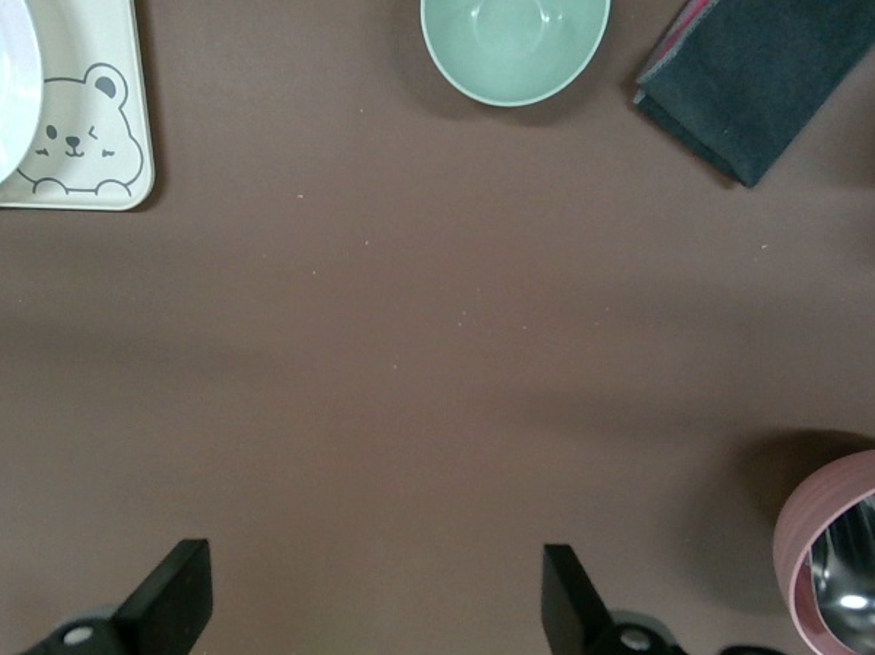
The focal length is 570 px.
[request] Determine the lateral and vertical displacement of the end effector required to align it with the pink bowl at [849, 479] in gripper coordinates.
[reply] The alignment correction needed for the pink bowl at [849, 479] in the gripper's own frame is 0.341 m to the right and 0.068 m down.
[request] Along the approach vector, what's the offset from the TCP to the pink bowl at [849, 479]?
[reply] Measured along the approach axis, the fingertips are short of the pink bowl by 0.252 m.
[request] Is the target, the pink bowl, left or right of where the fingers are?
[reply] To center on the pink bowl, the arm must translate right.
